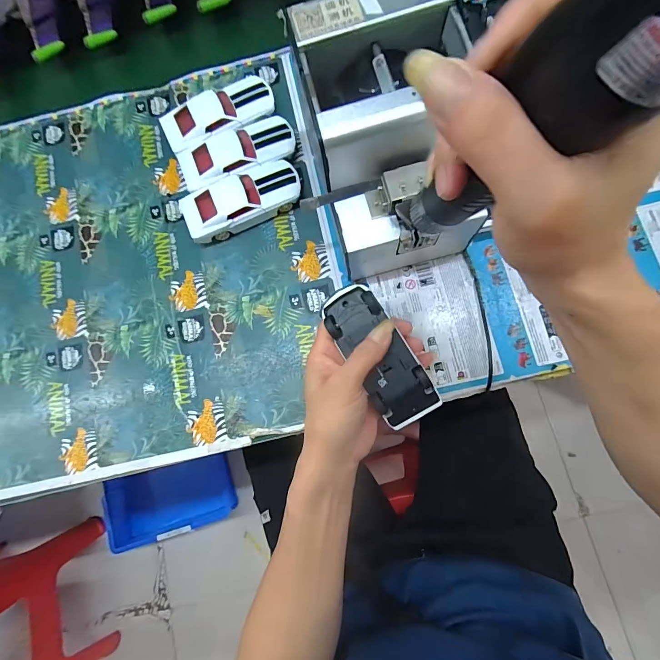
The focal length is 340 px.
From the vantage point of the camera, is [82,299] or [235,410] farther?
[82,299]

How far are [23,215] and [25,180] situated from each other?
4.6 centimetres

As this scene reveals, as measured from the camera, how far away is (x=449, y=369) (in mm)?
343

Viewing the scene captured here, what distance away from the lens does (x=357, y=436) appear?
0.920ft

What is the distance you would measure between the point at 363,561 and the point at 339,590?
0.14m

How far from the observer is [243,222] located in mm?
371

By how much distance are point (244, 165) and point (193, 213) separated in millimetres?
76

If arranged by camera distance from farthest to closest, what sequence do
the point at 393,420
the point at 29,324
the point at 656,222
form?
1. the point at 29,324
2. the point at 656,222
3. the point at 393,420

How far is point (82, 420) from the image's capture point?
0.37m

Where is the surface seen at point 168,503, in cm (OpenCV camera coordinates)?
(-50.9, 54.7, 108.0)

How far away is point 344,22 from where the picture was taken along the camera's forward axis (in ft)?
0.82

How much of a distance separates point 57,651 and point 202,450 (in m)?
0.98

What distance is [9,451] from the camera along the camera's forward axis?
0.37m

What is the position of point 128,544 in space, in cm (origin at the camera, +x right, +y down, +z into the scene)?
(-61.5, 65.7, 104.7)

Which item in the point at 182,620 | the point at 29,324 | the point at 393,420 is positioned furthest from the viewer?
the point at 182,620

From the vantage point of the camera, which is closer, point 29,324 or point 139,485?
point 29,324

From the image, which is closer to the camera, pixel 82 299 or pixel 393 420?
pixel 393 420

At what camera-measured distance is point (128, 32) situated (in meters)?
0.46

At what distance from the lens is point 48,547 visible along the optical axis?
1.01 metres

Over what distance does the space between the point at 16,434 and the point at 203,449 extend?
215 millimetres

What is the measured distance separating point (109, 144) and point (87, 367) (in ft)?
0.90

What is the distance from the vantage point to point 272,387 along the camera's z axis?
1.163ft

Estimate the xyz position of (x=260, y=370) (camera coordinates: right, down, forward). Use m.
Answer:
(-0.073, 0.043, 0.359)
